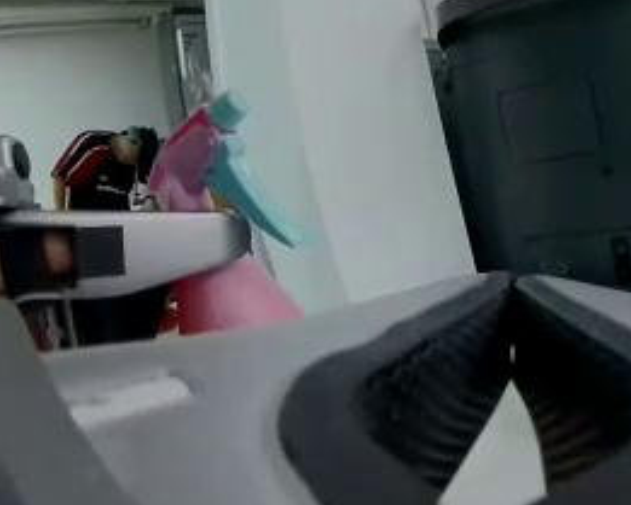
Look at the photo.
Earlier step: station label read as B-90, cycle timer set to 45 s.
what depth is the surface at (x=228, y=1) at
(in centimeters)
About 49.8 cm
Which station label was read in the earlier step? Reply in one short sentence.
The station label was B-90.
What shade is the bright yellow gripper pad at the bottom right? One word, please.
Black
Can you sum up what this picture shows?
A gripper with dark ridged fingers is in the foreground, with a pink and teal spray bottle, a person in dark clothing and a large dark container beyond it.
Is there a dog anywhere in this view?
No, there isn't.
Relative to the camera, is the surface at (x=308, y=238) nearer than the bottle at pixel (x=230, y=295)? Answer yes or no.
No
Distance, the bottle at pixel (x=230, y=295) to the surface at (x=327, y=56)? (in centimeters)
About 34.1 cm
